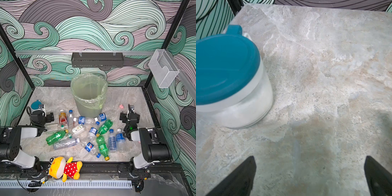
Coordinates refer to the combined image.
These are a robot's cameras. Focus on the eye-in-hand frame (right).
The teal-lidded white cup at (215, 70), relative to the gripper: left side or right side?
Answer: left
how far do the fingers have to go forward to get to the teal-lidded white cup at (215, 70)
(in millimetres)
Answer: about 49mm
